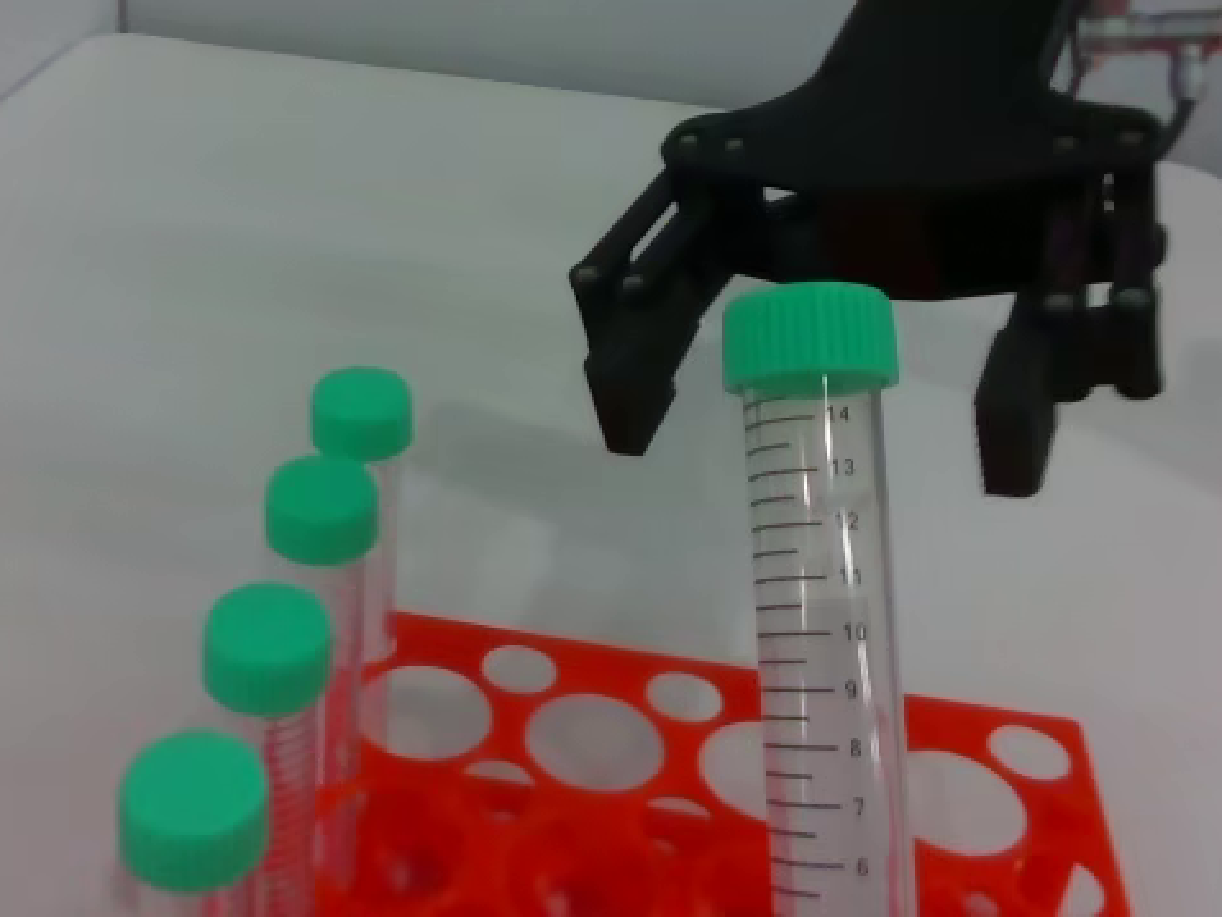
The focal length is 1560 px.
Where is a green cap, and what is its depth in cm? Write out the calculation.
Pixel: (198, 787)
Endpoints: (121, 813), (267, 813)
Span in the image = 267 - 121 = 146 px
Physical span: about 2.0 cm
Depth = focal length * physical span / span in the image = 1560 * 2.0 / 146 = 21.4 cm
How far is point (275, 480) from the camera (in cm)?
28.3
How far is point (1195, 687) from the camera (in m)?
0.433
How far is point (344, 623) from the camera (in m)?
0.289
